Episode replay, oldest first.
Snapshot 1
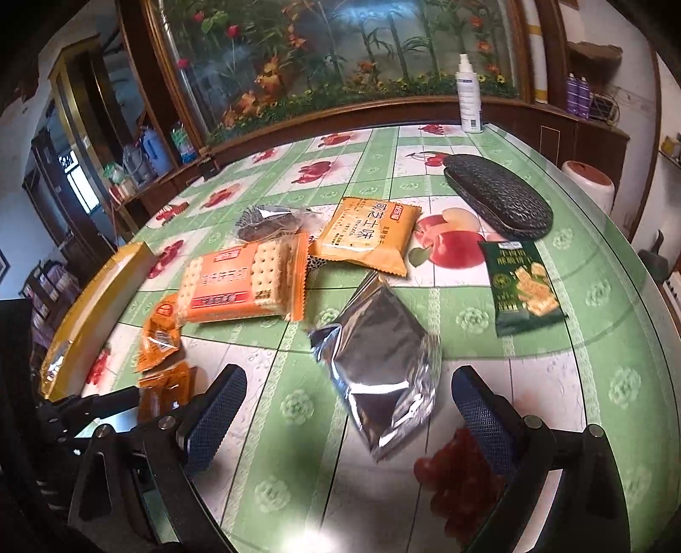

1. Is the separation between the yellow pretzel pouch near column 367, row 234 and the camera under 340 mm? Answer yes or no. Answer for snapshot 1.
Yes.
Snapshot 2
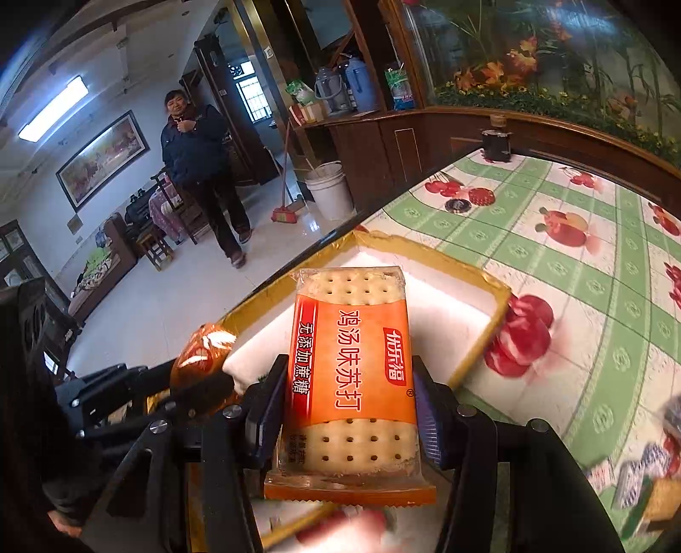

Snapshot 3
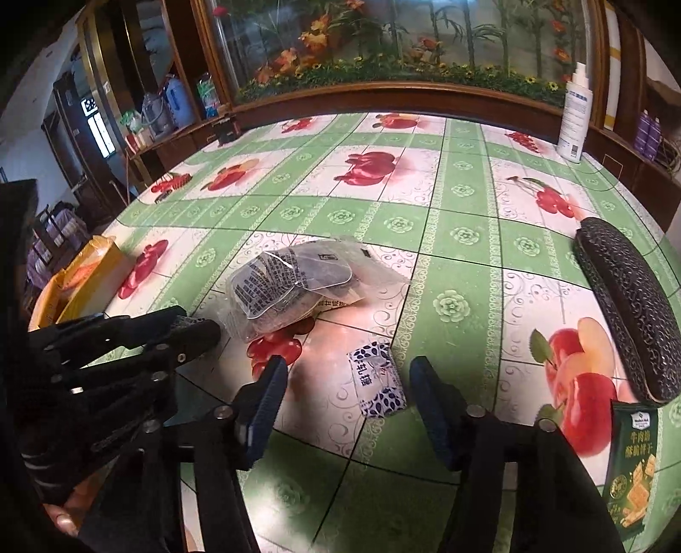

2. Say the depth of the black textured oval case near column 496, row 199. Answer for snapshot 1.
Approximately 184 mm.
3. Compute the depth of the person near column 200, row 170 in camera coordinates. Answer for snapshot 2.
Roughly 1519 mm from the viewpoint.
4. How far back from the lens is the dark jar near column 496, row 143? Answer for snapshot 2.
I'd estimate 376 mm.
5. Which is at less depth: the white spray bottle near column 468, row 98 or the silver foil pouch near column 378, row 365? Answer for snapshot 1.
The silver foil pouch sits closer.
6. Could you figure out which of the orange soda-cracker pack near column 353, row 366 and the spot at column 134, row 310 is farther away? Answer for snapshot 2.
Looks like the spot at column 134, row 310.
